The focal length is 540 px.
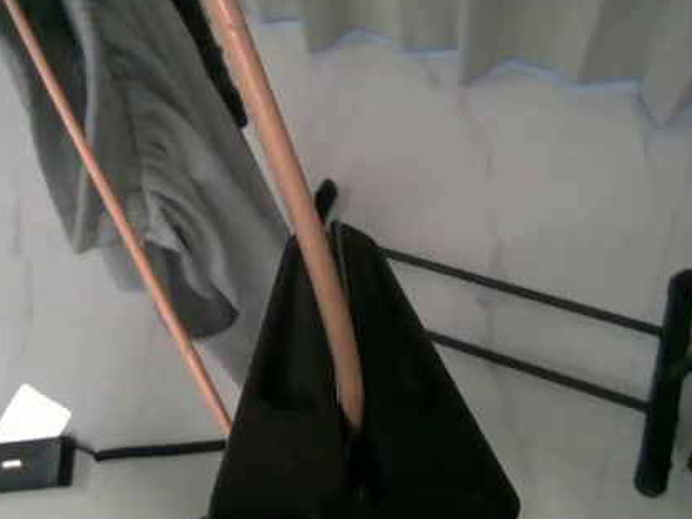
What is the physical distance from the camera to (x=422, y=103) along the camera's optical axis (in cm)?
135.2

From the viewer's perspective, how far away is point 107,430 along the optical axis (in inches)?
43.16

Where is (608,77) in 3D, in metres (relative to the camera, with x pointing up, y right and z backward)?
(0.412, 0.583, -1.277)

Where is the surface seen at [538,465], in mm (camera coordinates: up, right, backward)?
(-360, 331, -984)

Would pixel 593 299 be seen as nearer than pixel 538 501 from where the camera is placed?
No

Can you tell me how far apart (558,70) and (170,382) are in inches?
44.77

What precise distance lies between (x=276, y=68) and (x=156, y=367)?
85.6 cm

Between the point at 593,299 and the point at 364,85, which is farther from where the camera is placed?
the point at 364,85

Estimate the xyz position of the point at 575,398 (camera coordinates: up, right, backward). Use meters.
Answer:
(-0.252, 0.408, -1.025)

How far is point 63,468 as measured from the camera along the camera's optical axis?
3.441 ft

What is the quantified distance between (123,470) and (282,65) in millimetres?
1091

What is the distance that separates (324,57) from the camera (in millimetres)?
1458

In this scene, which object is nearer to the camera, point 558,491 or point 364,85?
point 558,491

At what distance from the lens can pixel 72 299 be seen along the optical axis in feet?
4.079

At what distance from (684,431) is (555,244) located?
398mm

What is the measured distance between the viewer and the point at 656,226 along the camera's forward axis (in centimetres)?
114.9

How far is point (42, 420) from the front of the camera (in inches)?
44.07

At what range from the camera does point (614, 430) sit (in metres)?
0.996

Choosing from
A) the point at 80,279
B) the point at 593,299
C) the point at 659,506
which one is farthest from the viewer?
the point at 80,279

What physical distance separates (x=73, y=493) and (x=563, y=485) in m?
0.937

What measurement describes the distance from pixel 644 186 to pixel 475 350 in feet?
1.665

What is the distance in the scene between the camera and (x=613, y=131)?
4.114 ft

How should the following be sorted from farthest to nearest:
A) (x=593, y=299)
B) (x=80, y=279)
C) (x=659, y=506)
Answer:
(x=80, y=279)
(x=593, y=299)
(x=659, y=506)
